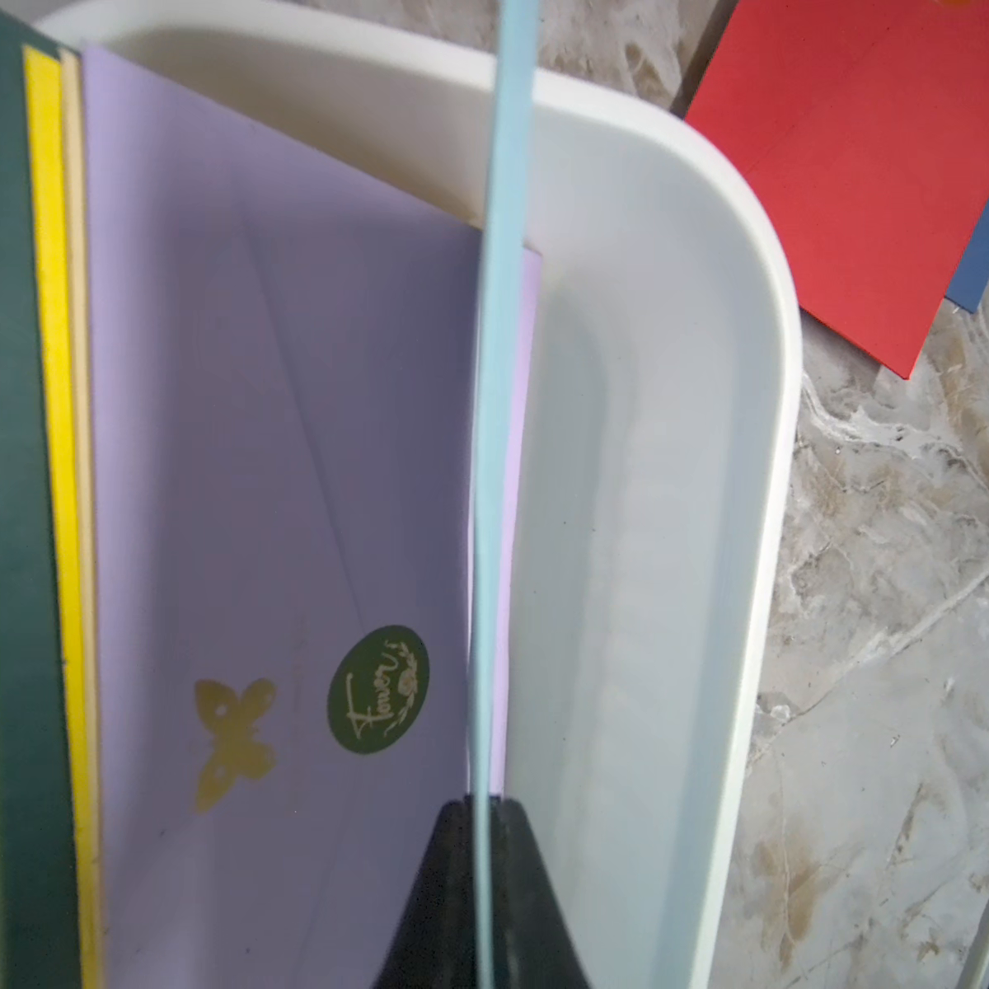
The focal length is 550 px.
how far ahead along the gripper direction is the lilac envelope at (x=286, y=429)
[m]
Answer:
0.038
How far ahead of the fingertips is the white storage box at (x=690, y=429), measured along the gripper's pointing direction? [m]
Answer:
0.073
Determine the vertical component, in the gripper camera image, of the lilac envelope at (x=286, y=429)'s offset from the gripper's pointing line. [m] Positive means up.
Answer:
+0.054
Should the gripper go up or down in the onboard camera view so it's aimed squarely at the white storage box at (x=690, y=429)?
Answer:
up
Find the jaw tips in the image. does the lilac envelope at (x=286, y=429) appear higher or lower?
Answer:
higher
